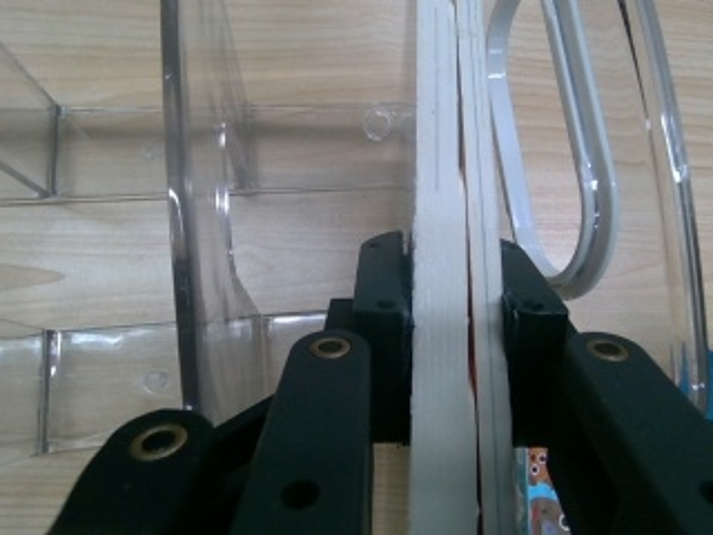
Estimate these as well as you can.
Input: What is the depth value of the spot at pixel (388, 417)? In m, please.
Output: 0.083 m.
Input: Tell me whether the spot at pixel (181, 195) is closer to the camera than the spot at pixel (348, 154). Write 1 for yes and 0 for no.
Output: 1
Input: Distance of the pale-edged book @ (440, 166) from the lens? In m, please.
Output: 0.092 m.
